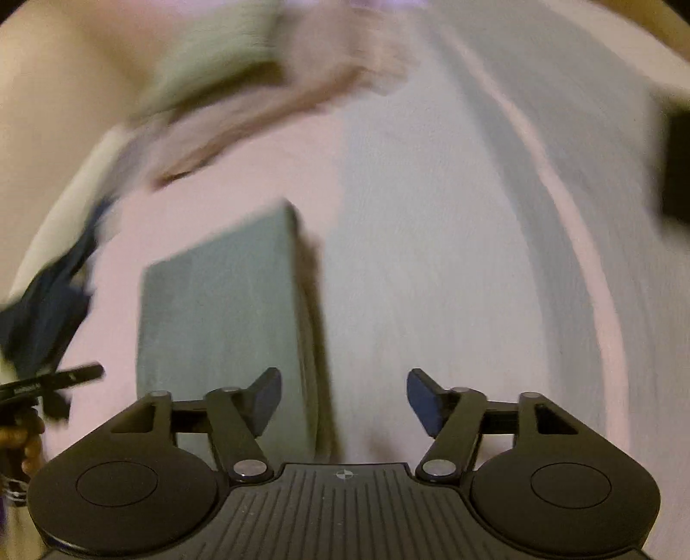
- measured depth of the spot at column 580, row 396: 21.9 centimetres
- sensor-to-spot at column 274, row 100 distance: 57.5 centimetres
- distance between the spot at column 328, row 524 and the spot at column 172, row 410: 5.9 centimetres
